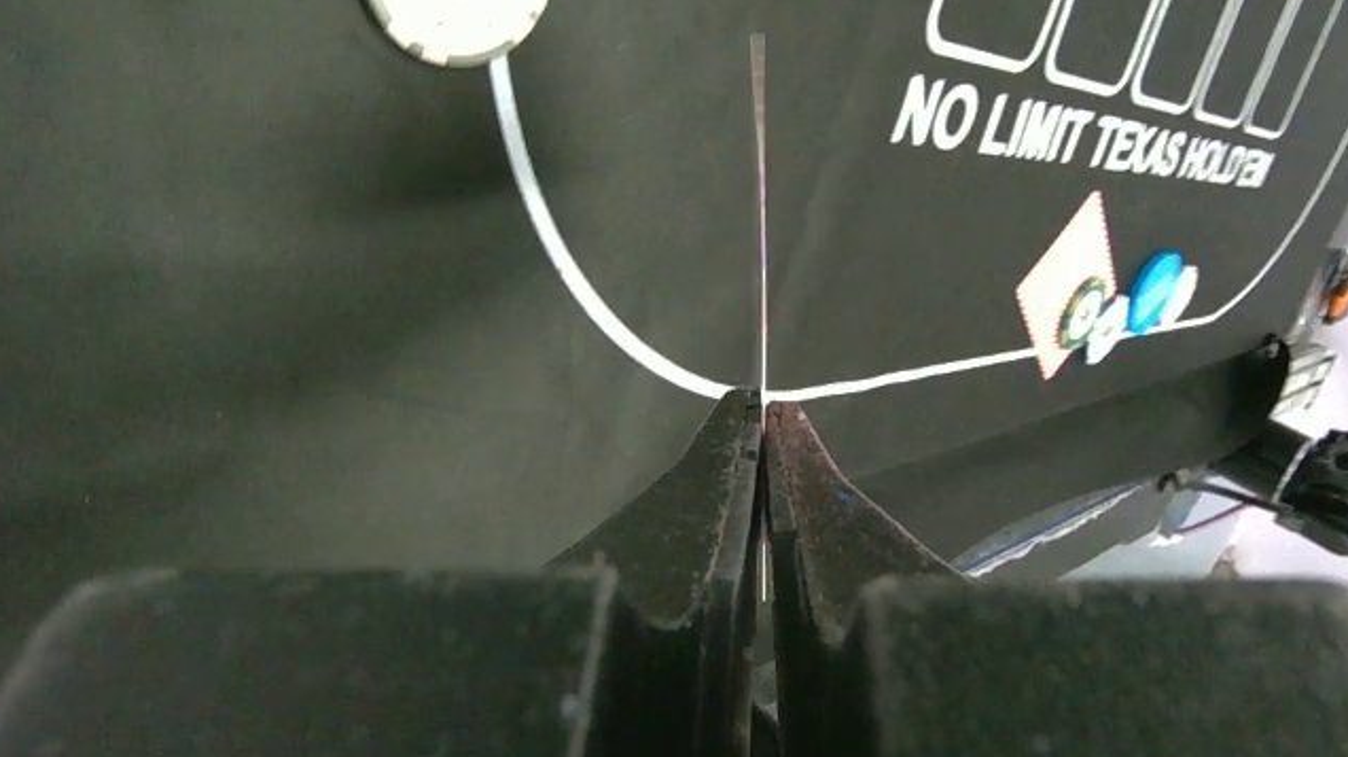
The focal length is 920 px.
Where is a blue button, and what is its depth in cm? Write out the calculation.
Position in the image: (1156, 283)
Opposite edges: (1132, 331), (1172, 251)
Span in the image = √((1172 − 1132)² + (331 − 251)²) = 89 px
Real span ≈ 4.9 cm
Distance from the camera = focal length × real span ÷ span in the image = 920 × 4.9 ÷ 89 = 50.7 cm
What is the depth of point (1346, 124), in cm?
64.9
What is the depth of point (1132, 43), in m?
0.383
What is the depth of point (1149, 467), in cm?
66.2
